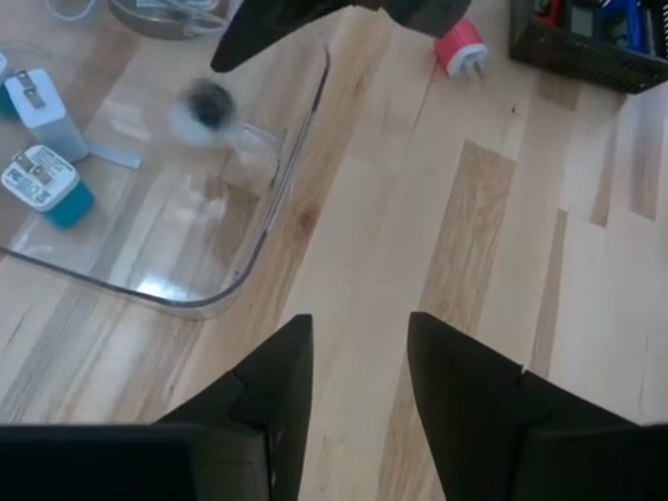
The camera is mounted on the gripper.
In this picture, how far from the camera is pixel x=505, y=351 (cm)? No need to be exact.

33 cm

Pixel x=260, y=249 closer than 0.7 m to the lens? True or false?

True

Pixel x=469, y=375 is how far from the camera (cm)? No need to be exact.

7 cm

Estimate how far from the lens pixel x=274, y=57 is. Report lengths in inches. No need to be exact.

15 in

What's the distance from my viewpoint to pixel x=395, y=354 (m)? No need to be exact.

0.32 m

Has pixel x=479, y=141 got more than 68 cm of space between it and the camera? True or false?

False

